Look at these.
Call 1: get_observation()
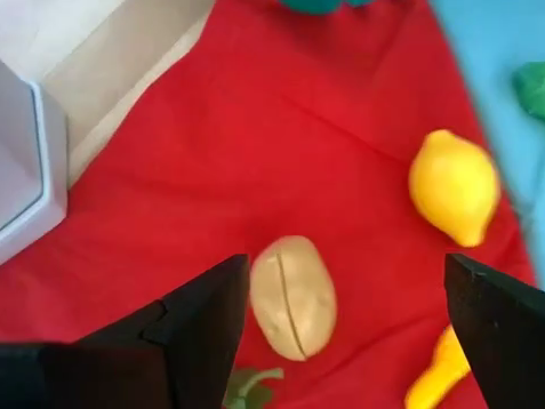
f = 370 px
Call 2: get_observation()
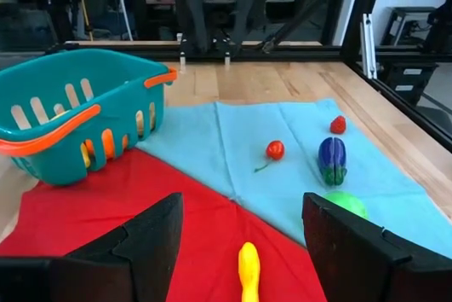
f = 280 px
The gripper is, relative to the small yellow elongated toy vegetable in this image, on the left.
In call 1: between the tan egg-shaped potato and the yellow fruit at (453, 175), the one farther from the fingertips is the yellow fruit.
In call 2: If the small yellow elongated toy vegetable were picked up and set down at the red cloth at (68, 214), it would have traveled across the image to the left.
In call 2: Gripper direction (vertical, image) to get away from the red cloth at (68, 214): up.
